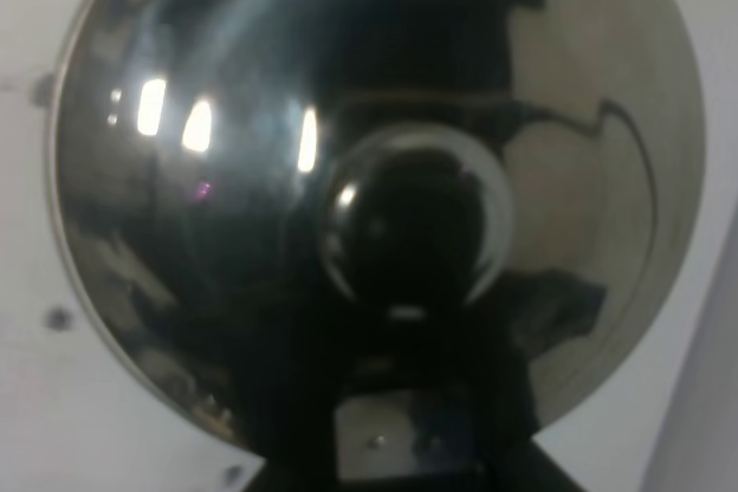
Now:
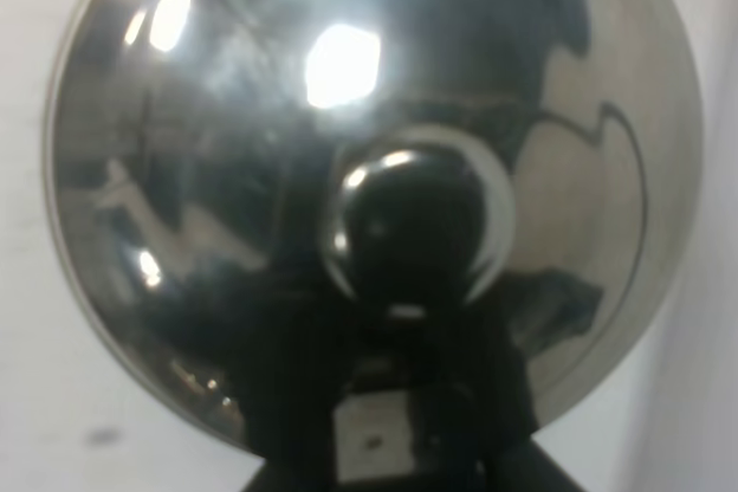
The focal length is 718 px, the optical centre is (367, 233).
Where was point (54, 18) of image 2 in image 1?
out of view
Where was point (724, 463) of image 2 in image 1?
out of view
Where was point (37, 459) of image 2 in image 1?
[14, 350]
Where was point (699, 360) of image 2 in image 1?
out of view
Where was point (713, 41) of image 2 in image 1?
out of view
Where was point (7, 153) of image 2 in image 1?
out of view
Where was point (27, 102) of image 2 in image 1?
out of view
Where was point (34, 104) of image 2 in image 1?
out of view
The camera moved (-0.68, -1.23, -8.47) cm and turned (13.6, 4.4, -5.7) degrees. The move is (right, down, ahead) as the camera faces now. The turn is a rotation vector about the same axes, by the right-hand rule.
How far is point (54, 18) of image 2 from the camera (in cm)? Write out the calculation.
Same point in image 1: out of view, so can't triangulate
Depth ≈ 29.0 cm
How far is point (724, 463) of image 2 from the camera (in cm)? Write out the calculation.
Same point in image 1: out of view, so can't triangulate
Depth ≈ 47.8 cm
